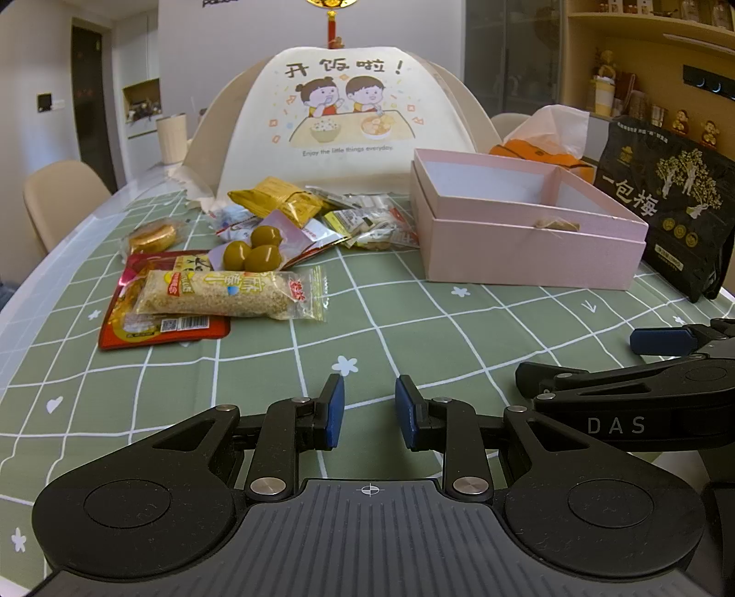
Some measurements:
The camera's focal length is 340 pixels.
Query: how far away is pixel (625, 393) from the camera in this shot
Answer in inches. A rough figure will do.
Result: 4 in
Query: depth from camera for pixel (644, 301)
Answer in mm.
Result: 247 mm
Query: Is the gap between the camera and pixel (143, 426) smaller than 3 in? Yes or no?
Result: No
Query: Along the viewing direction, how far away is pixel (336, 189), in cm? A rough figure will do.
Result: 44 cm
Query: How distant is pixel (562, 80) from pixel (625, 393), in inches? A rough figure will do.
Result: 65 in
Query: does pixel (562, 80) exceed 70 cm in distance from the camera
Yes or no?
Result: Yes
